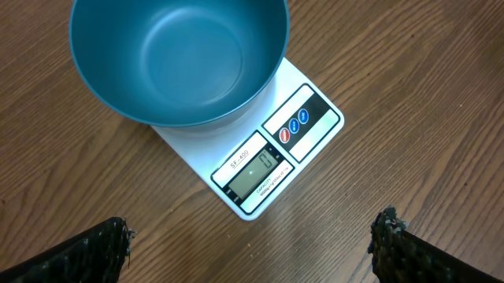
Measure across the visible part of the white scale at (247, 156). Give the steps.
Real size ≈ 15.0 cm
Edge pixels: (200, 177), (302, 74)
Apparent size = √((302 − 200)² + (177 − 74)²) = 145 px
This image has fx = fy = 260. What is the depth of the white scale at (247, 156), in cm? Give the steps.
Distance = focal length × real size ÷ apparent size = 260 × 15.0 ÷ 145 = 26.9 cm
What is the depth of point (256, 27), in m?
0.244
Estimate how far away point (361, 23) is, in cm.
30.9
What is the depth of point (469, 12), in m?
0.313
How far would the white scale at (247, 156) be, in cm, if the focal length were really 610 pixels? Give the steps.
Distance = focal length × real size ÷ apparent size = 610 × 15.0 ÷ 145 = 63.1 cm
